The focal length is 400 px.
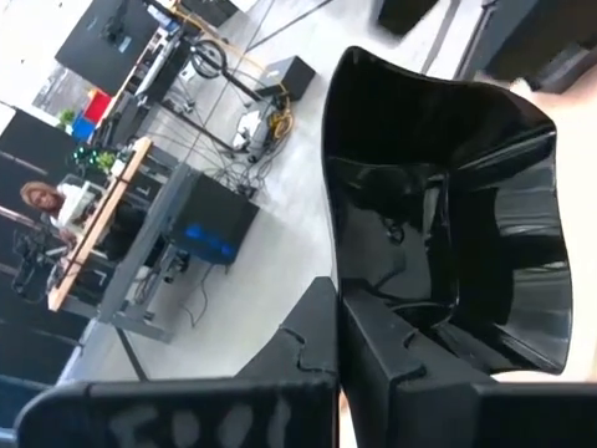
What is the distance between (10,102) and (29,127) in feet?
1.081

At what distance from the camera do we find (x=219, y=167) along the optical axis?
337.4cm

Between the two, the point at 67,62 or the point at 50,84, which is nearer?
the point at 67,62

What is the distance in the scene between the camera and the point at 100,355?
4006 millimetres

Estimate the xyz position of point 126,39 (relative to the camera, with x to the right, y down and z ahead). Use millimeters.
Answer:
(-1174, -1259, 2754)

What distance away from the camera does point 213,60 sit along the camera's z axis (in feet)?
10.307

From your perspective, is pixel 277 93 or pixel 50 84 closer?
pixel 277 93

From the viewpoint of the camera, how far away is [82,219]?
2731 millimetres

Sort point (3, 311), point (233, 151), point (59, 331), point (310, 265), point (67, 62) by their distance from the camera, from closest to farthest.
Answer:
point (310, 265) → point (67, 62) → point (233, 151) → point (3, 311) → point (59, 331)

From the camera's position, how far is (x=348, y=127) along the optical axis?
0.384 ft

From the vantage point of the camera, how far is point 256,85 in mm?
3441

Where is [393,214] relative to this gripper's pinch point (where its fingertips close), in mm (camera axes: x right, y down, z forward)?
(20, -23, 24)

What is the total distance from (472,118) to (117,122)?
3.612 metres

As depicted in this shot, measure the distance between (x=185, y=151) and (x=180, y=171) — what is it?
2.986 feet

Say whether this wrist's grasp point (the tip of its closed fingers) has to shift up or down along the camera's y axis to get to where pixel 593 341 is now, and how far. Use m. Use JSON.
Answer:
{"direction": "down", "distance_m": 0.071}

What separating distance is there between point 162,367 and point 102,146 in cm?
172.7

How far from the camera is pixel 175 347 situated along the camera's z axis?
2.841m

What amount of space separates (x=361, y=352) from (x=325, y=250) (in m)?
2.017

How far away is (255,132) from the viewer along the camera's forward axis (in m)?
3.191

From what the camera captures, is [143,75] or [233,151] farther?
[233,151]

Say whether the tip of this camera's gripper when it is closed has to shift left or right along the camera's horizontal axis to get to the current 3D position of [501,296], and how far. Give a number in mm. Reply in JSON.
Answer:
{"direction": "right", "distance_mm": 59}

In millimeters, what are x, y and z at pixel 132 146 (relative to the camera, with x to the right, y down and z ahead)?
(-1167, -546, 2845)

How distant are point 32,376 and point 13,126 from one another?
256.1cm

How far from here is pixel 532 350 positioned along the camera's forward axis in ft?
0.422

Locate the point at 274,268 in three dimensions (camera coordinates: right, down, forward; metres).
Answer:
(-0.142, 0.259, 2.368)

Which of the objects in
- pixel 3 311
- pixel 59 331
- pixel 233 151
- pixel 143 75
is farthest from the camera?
pixel 59 331

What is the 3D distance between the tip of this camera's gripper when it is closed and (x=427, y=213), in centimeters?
5.0
